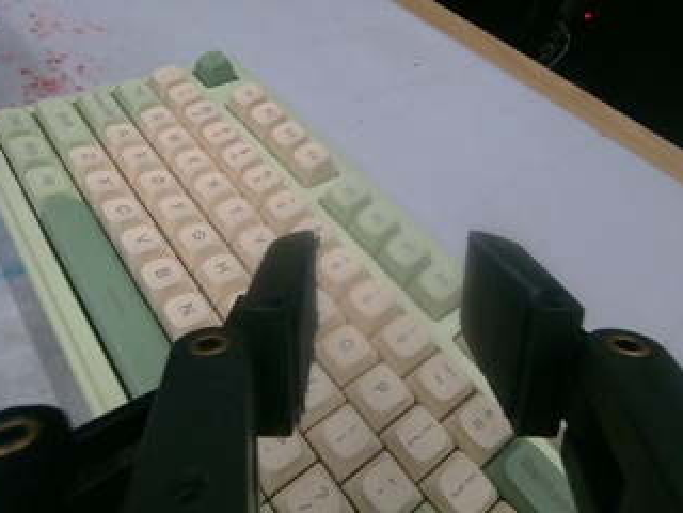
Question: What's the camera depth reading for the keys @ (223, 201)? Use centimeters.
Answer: 20

